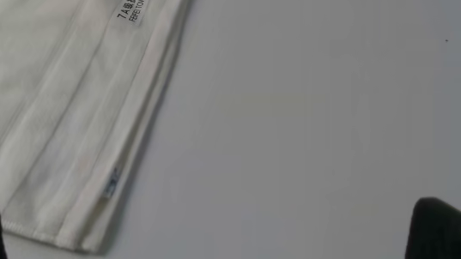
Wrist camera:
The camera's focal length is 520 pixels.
Operator: If the camera had to dodge the white tag at (x=131, y=9), which way should it dodge, right or left?
Robot: Right
Operator: Would someone who claims the towel at (x=44, y=52) lies left of the image centre be mistaken?
Robot: No
Operator: Would nudging the camera leftward bring the towel at (x=44, y=52) closer to the middle of the view?
Robot: Yes
Operator: If this photo were rotated 90 degrees counterclockwise, would the white tag at (x=131, y=9) end up nearer the bottom or top?
Robot: Bottom
